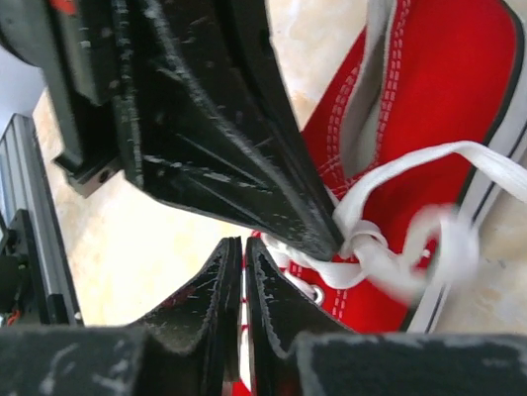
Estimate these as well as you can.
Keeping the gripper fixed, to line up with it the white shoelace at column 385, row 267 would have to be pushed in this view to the left.
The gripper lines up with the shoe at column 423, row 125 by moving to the right.
